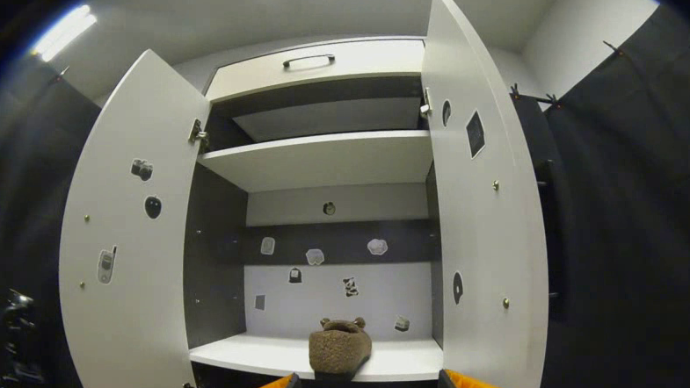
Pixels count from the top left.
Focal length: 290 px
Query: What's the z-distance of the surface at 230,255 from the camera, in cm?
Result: Estimated at 68.9 cm.
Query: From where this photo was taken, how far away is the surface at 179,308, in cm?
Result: That's 42.7 cm.
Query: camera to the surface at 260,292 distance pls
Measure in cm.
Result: Approximately 72.6 cm.
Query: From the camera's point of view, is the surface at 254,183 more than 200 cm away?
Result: No.
